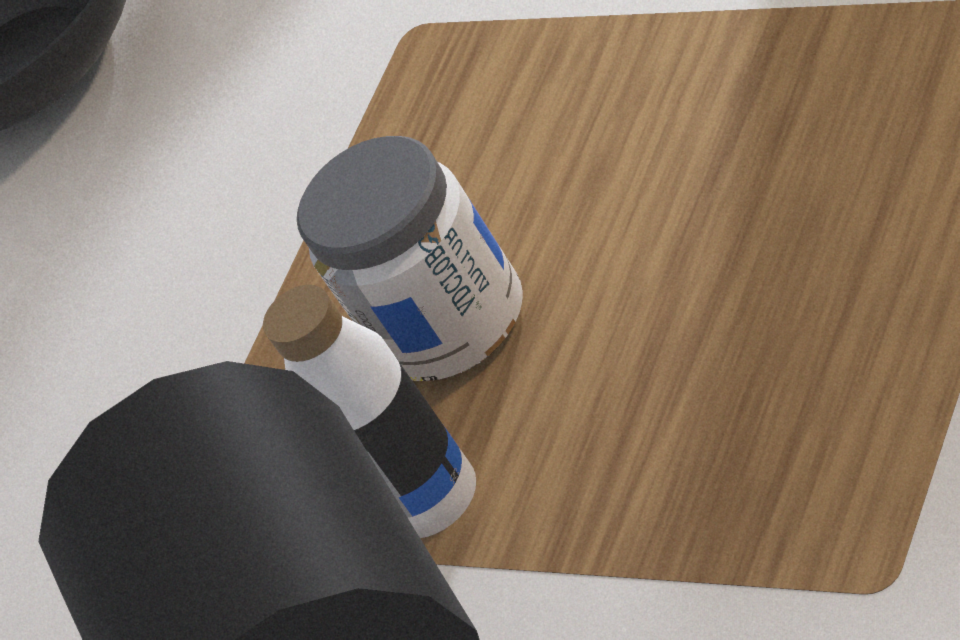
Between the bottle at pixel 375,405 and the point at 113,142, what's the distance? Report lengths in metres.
0.38
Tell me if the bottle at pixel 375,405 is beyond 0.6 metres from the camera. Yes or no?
yes
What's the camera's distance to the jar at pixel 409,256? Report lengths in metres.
1.31
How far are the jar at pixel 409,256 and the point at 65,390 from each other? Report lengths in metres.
0.24
